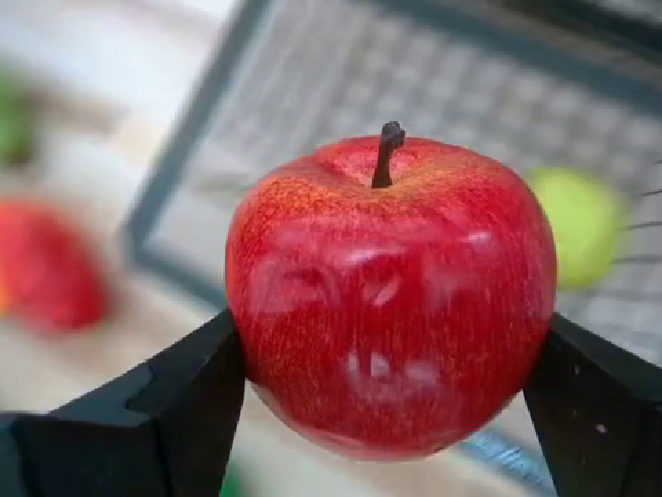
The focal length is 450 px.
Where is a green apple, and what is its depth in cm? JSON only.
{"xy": [582, 205], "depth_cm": 26.9}
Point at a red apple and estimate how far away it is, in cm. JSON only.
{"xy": [393, 276], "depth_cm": 8.4}
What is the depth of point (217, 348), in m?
0.08
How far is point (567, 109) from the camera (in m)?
0.34
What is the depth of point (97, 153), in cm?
38.0
